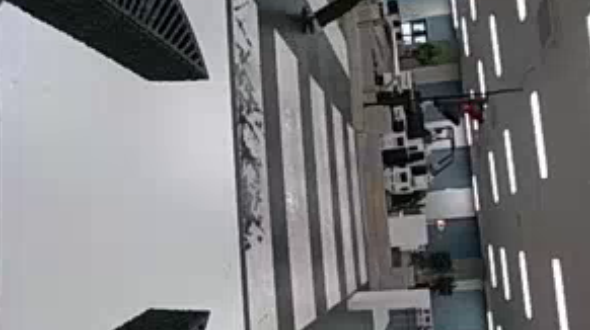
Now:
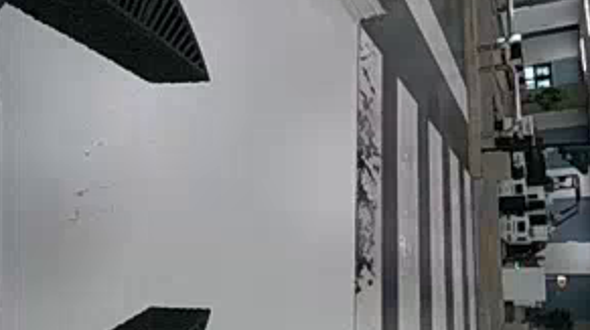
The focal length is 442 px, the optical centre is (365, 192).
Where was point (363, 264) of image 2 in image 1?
[252, 221]
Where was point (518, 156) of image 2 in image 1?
[398, 110]
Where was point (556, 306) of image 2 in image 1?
[437, 248]
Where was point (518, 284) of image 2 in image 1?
[402, 231]
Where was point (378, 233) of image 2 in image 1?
[264, 190]
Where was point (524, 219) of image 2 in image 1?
[405, 170]
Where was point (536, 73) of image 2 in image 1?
[412, 29]
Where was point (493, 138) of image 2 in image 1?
[374, 93]
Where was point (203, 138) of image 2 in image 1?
[68, 81]
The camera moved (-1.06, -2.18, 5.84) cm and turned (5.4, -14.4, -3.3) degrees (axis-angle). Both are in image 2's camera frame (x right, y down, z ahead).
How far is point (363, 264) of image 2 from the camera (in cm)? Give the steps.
Same point in image 1: (252, 221)
Lens distortion: small
Corrected for the turn = (252, 221) rotated by (-5.4, 14.4, 3.3) degrees = (362, 259)
Parallax in y = 259 − 264 = -5 px, too small to triangulate
Estimated depth ≈ 252.5 cm
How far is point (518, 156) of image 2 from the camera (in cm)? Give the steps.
Same point in image 1: (398, 110)
Lens distortion: small
Corrected for the turn = (398, 110) rotated by (-5.4, 14.4, 3.3) degrees = (517, 155)
Parallax in x = 517 − 518 = -1 px, too small to triangulate
Estimated depth ≈ 894.9 cm
